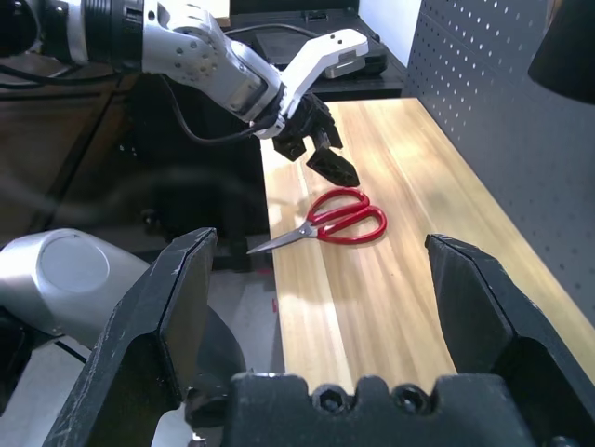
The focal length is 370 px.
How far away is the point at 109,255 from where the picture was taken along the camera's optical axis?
34.4cm

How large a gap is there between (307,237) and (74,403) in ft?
1.183

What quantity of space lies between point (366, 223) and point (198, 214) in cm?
75.4

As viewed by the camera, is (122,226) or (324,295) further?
(122,226)

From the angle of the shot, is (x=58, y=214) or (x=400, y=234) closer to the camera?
(x=400, y=234)

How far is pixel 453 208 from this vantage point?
454mm

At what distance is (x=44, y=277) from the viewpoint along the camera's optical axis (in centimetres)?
29.9

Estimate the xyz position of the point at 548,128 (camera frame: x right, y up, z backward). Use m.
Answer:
(0.267, 0.098, -0.373)

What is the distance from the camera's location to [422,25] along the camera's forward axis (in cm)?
61.7

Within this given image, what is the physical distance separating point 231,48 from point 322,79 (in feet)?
2.218

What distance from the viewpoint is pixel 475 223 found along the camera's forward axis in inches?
17.20

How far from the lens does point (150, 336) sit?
76 mm

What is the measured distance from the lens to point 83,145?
1500mm

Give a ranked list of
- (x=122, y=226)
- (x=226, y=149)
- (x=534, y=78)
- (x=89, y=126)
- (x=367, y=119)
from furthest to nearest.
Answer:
(x=89, y=126)
(x=122, y=226)
(x=226, y=149)
(x=367, y=119)
(x=534, y=78)

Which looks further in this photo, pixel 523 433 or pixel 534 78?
pixel 534 78

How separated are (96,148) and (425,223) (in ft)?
4.948

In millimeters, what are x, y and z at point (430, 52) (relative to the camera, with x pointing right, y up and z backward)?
(233, 282, -599)

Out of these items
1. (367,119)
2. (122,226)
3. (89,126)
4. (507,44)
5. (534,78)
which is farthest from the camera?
(89,126)

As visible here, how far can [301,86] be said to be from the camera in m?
0.344

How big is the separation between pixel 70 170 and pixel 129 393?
1.545m

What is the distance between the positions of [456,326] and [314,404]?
6.2cm

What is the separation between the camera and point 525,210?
1.359 ft

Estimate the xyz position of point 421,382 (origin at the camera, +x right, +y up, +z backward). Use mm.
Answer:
(111, -132, -306)
